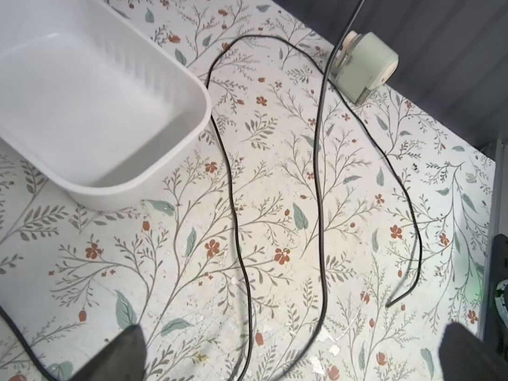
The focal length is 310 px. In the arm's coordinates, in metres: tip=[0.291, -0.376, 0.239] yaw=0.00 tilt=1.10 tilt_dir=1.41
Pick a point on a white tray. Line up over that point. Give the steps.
White tray: pixel (50, 68)
Spot straight below the gripper: (212, 380)
Gap right in the picture ≈ -0.219 m
Gap up in the picture ≈ 0.278 m
Picture right, in the arm's axes = (cos(yaw), sin(yaw)) = (cos(0.00), sin(0.00)) = (1.000, 0.000)
Picture up, in the arm's axes = (-sin(yaw), cos(yaw)) = (0.000, 1.000)
Move = gap right · picture right + gap up · picture up = -0.219 · (1.000, 0.000) + 0.278 · (0.000, 1.000) = (-0.219, 0.278) m
Target = tip + move = (0.291, -0.376) + (-0.219, 0.278) = (0.072, -0.098) m
Distance to move = √((-0.219)² + 0.278²) = 0.354 m
Already lined up (within 0.02 m)? 0.354 ≥ 0.02, so no
